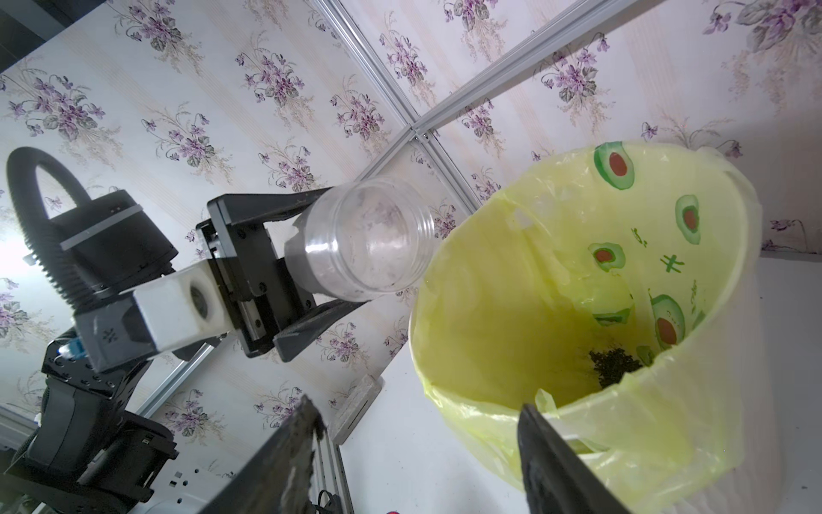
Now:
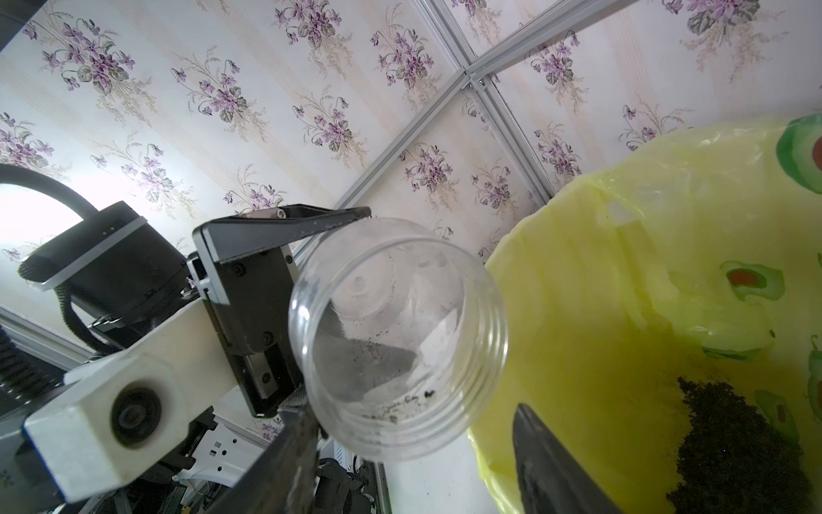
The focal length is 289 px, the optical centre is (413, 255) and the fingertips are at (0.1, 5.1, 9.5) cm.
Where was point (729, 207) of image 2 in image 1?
[580, 205]
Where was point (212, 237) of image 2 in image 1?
[226, 206]
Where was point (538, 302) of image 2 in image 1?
[472, 289]
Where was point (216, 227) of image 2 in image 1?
[231, 197]
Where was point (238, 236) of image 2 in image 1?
[248, 204]
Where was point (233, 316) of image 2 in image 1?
[237, 267]
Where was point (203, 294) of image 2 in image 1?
[209, 254]
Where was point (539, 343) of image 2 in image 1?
[475, 322]
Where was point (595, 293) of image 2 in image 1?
[516, 283]
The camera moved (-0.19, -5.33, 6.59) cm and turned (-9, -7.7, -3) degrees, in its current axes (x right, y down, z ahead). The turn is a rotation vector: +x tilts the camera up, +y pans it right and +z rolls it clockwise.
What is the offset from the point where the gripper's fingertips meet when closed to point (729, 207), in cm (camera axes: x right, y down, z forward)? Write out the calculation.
Match in image 1: (580, 205)
Lens distortion: small
With the camera's turn undone = (580, 205) rotated by (9, 7.7, 3) degrees = (649, 160)
Disparity in x = 649 - 729 = -80 px
Pixels from centre = 649 - 413 = 236 px
Depth = (focal length · move right - pixels from centre · move ahead) / disparity = (289 · (-0.19) - 236 · 6.59) / (-80) = (-54.91 - 1555.24) / (-80) = -1610.15 / (-80) = 20.1 cm
Right of the camera ≈ 22.0 cm
Down from the camera ≈ -3.1 cm
From the fingertips = (right, down, depth) - fingertips = (22.0, -3.1, 20.1) - (0.1, 5.1, 9.5) = (21.9, -8.2, 10.6) cm
Would the fingertips close on that exact spot? no
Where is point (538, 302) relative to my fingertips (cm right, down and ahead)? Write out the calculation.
Match in image 1: (472, 289)
Lens distortion: small
With the camera's turn undone = (472, 289) rotated by (9, 7.7, 3) degrees = (513, 248)
Disparity in y = 248 - 302 = -54 px
Pixels from centre = 248 - 255 = -7 px
Depth = (focal length · move down - pixels from centre · move ahead) / disparity = (289 · (-5.33) - (-7) · 6.59) / (-54) = (-1540.37 - (-46.13)) / (-54) = -1494.24 / (-54) = 27.7 cm
Right of the camera ≈ 11.9 cm
Down from the camera ≈ 4.2 cm
From the fingertips = (right, down, depth) - fingertips = (11.9, 4.2, 27.7) - (0.1, 5.1, 9.5) = (11.8, -0.9, 18.2) cm
Would the fingertips close on that exact spot? no
